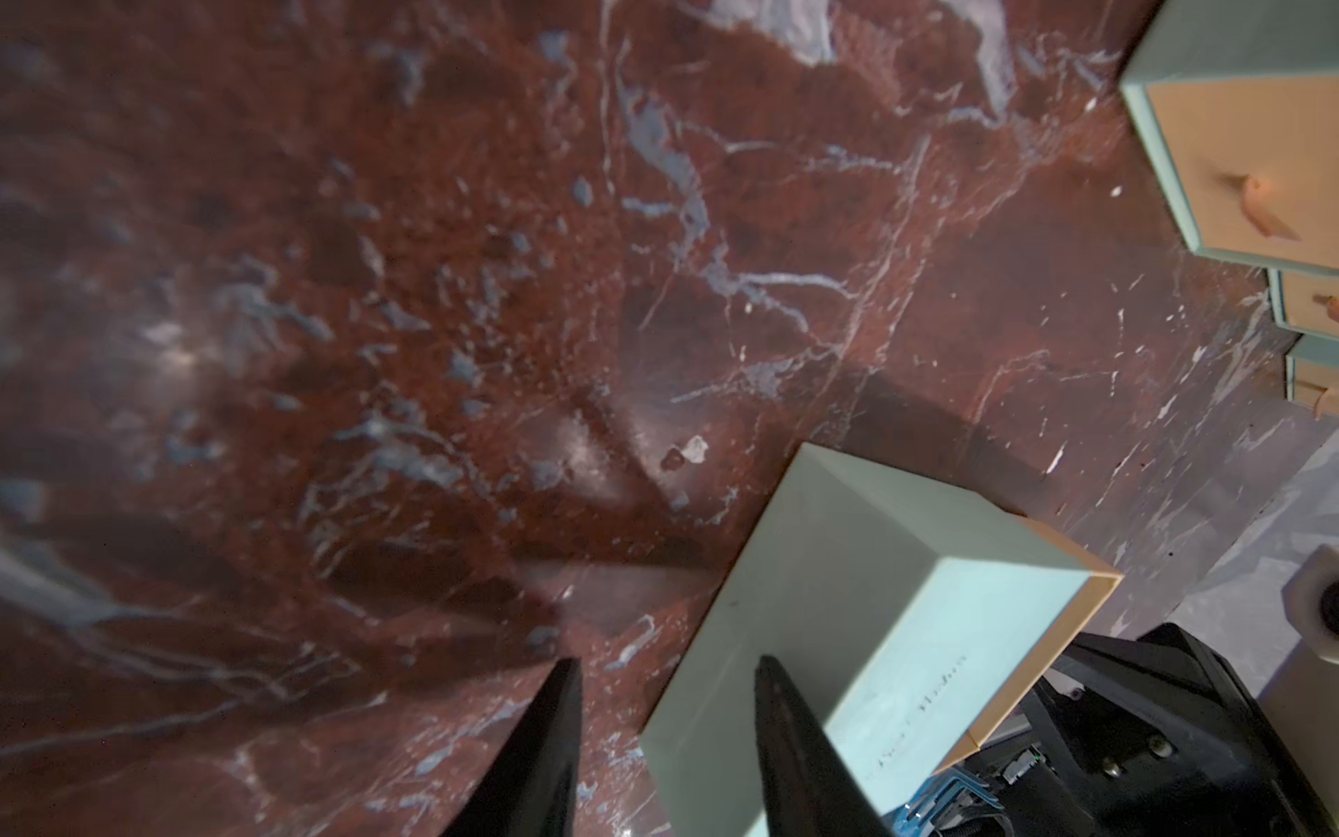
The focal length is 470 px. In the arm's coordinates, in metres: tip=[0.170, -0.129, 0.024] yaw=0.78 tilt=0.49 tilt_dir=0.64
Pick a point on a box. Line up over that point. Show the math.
Box: at (913, 600)
Going straight down, the gripper lands at: (635, 619)
Offset right in the picture: about 0.040 m
Offset up in the picture: about 0.022 m
Picture right, in the arm's axes = (cos(yaw), sin(yaw)) = (cos(0.78), sin(0.78)) = (0.711, 0.703)
Picture up, in the arm's axes = (-sin(yaw), cos(yaw)) = (-0.703, 0.711)
Move = offset right * picture right + offset up * picture up = 0.040 * (0.711, 0.703) + 0.022 * (-0.703, 0.711) = (0.013, 0.044) m
Goal = tip + move = (0.170, -0.129) + (0.013, 0.044) = (0.183, -0.085) m
Distance to move = sqrt(0.013^2 + 0.044^2) = 0.046 m
Lined up before the move (within 0.02 m)? 0.046 >= 0.02, so no
